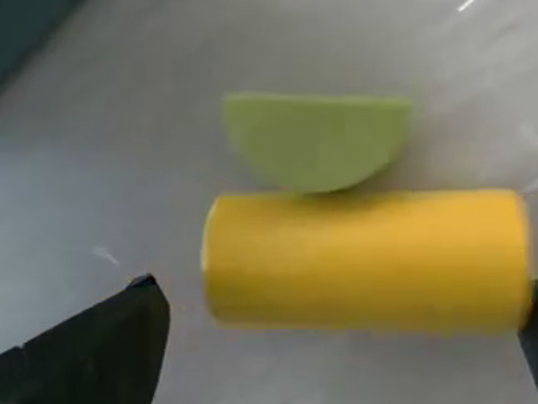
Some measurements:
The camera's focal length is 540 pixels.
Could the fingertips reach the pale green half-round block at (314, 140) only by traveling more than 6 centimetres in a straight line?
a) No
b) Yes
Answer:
a
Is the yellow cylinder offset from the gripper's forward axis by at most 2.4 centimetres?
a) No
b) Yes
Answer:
b
